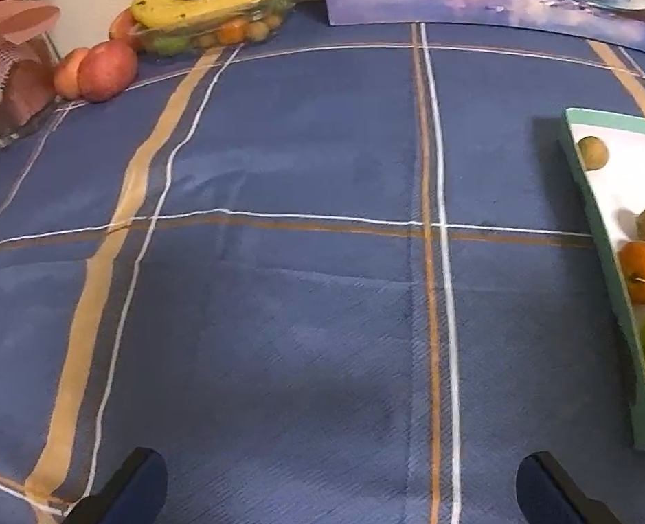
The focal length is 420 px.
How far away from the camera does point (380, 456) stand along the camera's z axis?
178 mm

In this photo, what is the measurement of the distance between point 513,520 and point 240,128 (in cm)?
32.5

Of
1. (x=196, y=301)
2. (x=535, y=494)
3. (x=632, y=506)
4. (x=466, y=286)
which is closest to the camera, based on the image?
(x=535, y=494)

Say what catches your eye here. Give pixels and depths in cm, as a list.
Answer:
- apple [106, 68]: 40.0 cm

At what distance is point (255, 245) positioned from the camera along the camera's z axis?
0.260 meters

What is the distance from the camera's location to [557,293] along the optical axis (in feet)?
0.686

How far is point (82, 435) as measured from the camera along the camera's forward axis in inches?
8.20

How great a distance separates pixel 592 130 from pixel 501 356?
0.195 metres

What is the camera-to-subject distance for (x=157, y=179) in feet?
1.035

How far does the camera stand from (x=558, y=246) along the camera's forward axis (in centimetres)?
22.5

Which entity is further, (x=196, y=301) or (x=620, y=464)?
(x=196, y=301)

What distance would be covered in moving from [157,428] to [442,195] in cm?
21.9

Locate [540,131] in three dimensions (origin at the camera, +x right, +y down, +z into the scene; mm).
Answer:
(161, -104, 279)

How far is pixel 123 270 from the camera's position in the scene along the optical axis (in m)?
0.269

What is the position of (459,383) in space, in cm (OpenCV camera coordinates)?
(6.7, 5.8, 19.2)

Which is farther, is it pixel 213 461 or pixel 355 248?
pixel 355 248

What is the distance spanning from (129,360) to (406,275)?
0.170 metres

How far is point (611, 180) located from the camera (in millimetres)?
244
